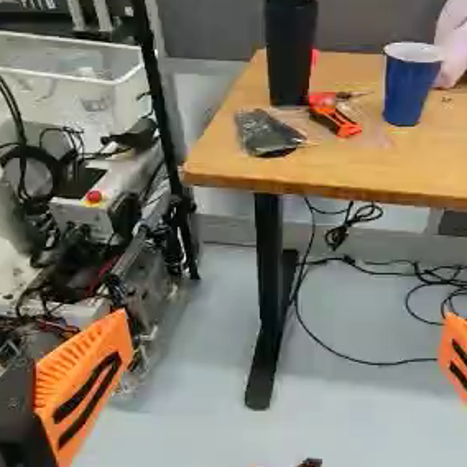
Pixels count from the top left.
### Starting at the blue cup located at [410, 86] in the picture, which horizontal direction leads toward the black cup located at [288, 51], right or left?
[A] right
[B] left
B

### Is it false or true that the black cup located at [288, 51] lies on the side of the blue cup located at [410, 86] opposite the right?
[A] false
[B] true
B

